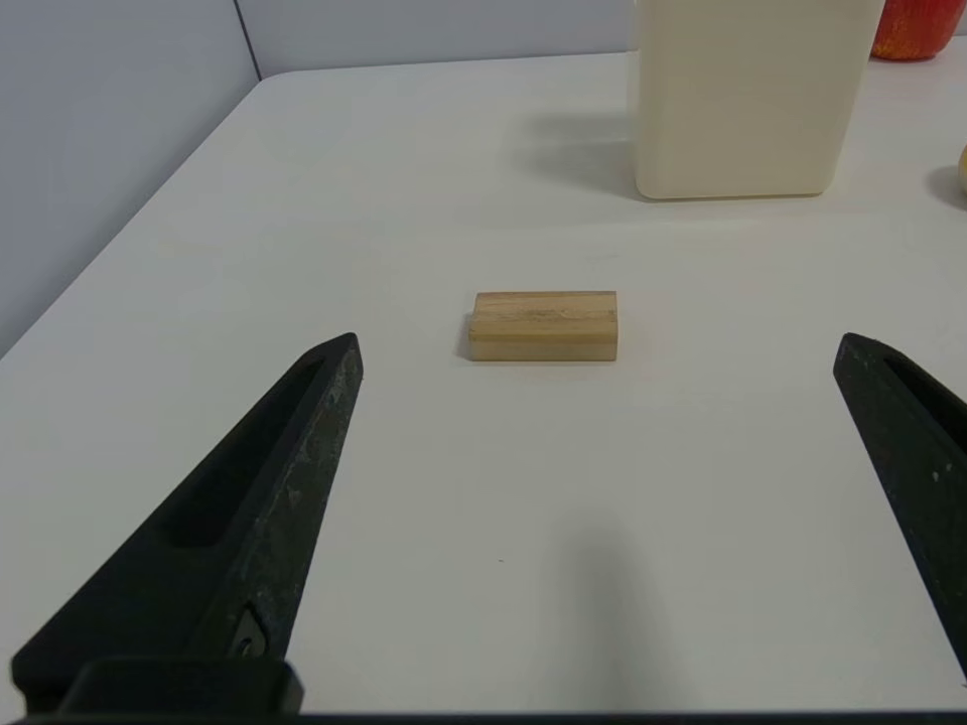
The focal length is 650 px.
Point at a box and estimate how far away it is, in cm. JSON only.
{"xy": [746, 102], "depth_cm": 32.6}
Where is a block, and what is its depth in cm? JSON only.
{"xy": [542, 326], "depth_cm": 27.2}
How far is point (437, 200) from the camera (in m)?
0.391
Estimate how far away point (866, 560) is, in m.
0.201
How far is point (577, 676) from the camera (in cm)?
18.0
